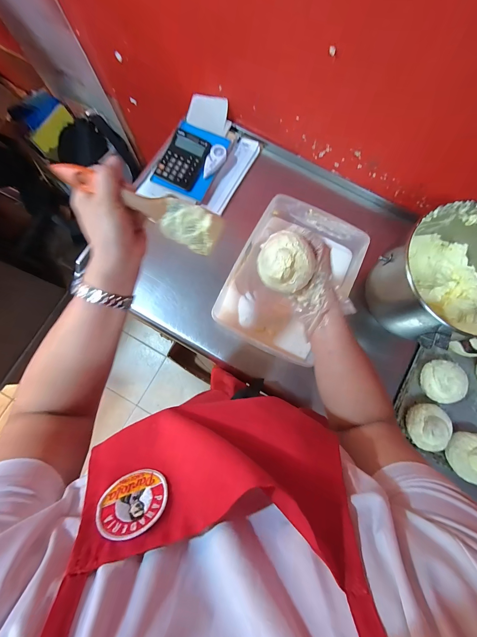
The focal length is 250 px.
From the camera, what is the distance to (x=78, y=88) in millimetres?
849

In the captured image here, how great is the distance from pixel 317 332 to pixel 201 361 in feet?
1.702

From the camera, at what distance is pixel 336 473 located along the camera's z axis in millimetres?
199

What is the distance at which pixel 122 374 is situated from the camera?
1.352 meters

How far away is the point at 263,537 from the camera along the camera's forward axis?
0.589 feet

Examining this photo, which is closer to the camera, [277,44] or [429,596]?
[429,596]

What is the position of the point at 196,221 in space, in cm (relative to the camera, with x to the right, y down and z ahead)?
(-5.5, -12.8, 32.5)

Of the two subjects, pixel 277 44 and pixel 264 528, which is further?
pixel 277 44

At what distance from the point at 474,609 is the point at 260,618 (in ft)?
0.368

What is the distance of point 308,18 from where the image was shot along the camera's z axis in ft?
1.600

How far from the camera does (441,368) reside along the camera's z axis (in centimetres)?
54.8

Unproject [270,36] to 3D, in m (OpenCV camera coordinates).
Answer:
(0.069, -0.599, 0.525)

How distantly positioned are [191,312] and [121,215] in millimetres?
357

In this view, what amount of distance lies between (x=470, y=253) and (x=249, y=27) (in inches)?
26.76

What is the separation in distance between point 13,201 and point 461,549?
1.489 metres

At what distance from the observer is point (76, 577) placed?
14.8cm

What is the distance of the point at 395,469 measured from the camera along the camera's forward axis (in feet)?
0.789

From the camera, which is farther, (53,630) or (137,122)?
(137,122)

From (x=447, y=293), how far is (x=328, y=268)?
355mm

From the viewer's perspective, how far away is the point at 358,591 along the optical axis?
0.141m

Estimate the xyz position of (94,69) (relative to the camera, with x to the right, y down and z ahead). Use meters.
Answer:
(-0.449, -0.778, 0.771)

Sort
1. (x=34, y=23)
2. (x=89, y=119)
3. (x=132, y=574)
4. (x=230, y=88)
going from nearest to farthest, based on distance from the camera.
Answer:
(x=132, y=574) → (x=230, y=88) → (x=34, y=23) → (x=89, y=119)

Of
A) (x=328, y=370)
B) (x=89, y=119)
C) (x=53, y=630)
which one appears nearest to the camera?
(x=53, y=630)
